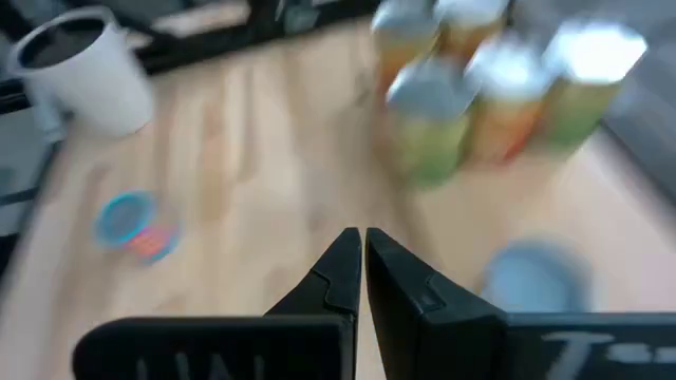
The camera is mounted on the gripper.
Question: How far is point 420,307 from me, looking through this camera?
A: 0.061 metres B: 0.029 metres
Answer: A: 0.061 metres

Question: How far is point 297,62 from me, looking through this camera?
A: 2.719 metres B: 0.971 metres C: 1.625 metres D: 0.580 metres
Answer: D: 0.580 metres

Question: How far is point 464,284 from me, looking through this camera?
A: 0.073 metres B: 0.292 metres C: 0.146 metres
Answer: B: 0.292 metres

